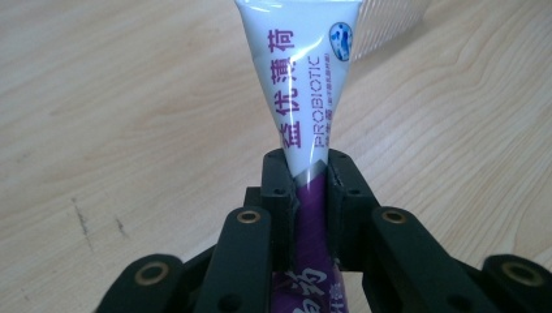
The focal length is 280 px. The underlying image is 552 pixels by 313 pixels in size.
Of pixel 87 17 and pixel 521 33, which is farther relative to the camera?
pixel 87 17

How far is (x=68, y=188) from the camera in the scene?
200 millimetres

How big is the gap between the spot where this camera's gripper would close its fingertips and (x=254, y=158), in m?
0.097

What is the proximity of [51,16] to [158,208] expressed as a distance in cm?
23.6

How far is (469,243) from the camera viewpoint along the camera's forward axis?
0.587ft

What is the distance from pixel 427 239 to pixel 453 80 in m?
0.217

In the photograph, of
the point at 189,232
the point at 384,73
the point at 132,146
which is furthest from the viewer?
the point at 384,73

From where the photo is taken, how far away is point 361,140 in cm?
21.1

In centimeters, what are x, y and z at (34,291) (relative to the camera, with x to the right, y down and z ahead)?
(-14.8, 8.3, 17.2)

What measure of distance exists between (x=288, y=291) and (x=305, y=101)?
58mm

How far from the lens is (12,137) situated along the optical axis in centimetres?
21.8

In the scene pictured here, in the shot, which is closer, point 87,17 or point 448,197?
point 448,197

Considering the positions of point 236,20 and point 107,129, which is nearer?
point 107,129

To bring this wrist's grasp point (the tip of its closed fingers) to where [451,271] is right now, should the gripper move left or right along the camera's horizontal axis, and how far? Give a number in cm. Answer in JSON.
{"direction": "right", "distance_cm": 2.4}

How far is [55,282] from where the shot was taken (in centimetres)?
17.4

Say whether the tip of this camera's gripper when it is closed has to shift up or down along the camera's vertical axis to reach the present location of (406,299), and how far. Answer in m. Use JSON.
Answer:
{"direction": "down", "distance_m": 0.020}

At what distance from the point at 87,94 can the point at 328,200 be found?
23.6cm

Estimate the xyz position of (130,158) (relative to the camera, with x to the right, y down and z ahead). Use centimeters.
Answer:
(-10.8, 0.1, 20.9)

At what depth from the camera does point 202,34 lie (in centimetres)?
26.0

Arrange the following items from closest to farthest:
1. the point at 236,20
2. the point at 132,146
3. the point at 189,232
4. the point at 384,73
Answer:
the point at 189,232
the point at 132,146
the point at 384,73
the point at 236,20

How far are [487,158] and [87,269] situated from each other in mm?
282

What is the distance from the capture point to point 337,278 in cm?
8.6

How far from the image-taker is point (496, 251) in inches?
6.95

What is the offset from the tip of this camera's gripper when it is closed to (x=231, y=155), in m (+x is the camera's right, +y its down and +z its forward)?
(-0.043, -0.008, 0.095)

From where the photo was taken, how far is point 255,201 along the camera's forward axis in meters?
0.085

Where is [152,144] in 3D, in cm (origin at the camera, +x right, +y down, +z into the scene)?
(-9.3, -1.0, 21.3)

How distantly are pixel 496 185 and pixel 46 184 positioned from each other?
0.318 meters
